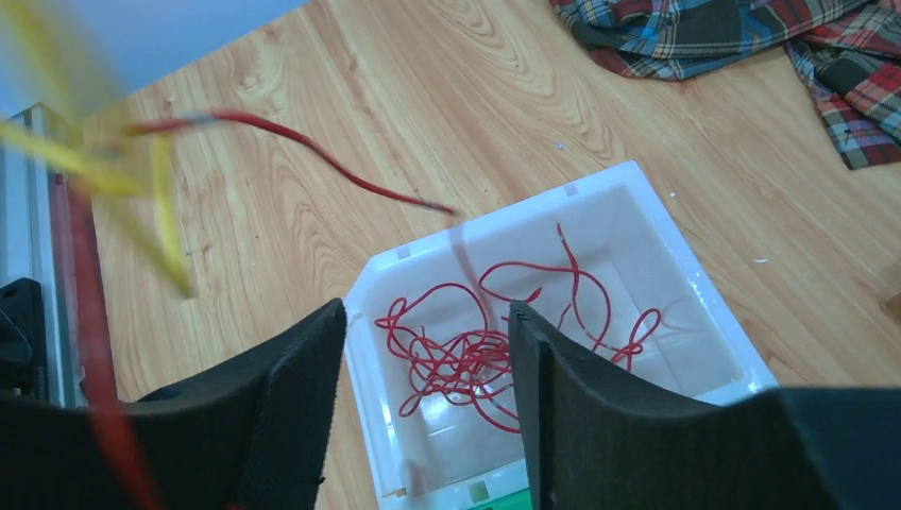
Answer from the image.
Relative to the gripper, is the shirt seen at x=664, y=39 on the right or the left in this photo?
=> Right.
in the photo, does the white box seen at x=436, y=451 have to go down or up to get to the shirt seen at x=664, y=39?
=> Up.
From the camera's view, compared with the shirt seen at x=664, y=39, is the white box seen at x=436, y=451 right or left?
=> Left.
